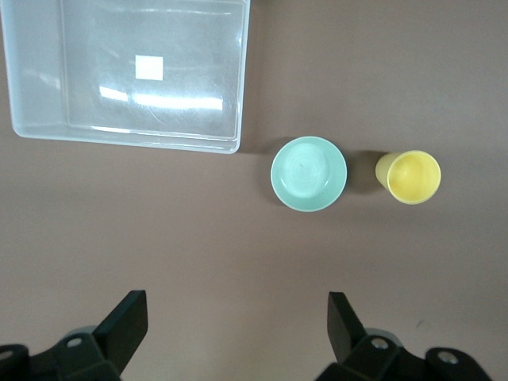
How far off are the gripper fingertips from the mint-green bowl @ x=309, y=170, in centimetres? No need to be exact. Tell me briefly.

Distance is 39 cm.

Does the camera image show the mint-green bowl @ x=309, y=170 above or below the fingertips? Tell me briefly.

In the camera image, the mint-green bowl @ x=309, y=170 is above the fingertips.

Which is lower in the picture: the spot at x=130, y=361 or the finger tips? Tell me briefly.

In the picture, the spot at x=130, y=361 appears lower than the finger tips.

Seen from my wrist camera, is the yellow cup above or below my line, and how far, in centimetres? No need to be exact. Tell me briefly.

I'd say 6 cm up.

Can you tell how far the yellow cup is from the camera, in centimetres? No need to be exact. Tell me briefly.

Approximately 51 cm.

